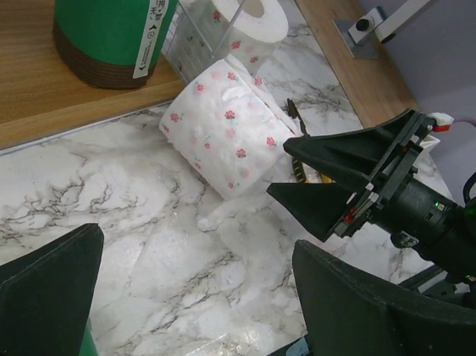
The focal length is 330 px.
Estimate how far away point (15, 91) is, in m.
0.32
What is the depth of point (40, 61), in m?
0.34
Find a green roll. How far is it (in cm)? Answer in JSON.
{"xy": [107, 40], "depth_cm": 31.1}
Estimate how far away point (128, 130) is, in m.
0.38
